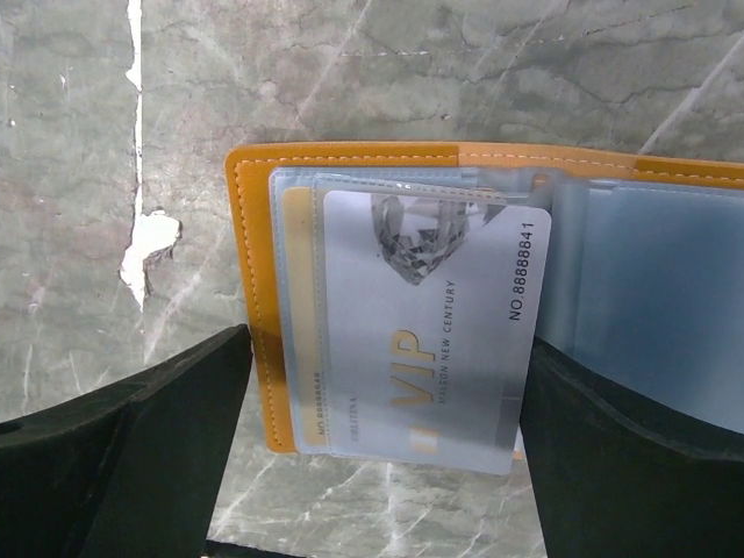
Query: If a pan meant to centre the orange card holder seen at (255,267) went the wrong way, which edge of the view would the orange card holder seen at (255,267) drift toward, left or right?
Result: Left.
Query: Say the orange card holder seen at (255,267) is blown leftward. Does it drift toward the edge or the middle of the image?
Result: The edge.
